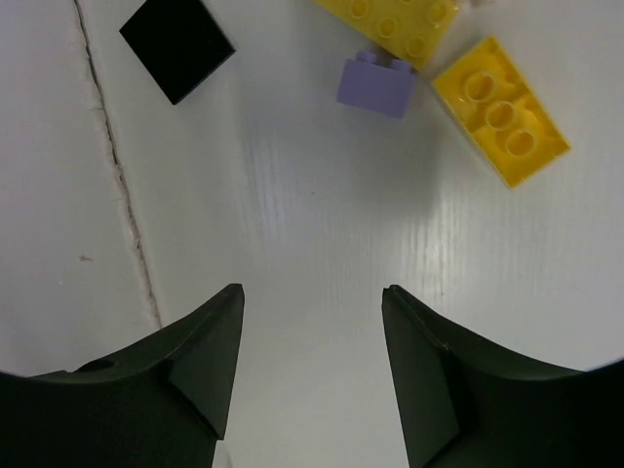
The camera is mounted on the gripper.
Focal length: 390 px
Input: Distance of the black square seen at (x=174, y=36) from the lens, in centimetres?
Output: 20.1 centimetres
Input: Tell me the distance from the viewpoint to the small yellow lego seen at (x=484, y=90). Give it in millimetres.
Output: 169 millimetres
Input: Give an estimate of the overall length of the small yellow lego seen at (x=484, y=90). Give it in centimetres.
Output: 6.1 centimetres
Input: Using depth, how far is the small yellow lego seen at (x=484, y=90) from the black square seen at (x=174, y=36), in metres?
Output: 0.159 metres
